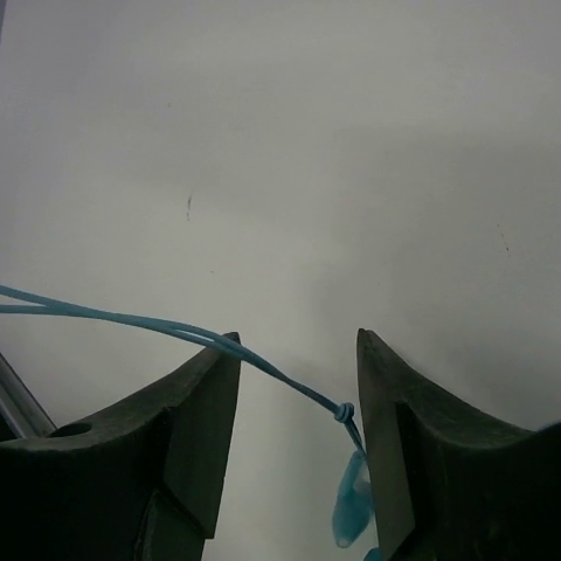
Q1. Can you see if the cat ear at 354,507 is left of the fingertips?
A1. Nope.

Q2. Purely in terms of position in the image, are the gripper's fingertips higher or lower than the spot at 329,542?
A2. Higher.

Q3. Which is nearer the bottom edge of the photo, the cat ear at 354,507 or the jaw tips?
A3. The cat ear at 354,507.

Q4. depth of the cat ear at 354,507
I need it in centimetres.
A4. 16.5

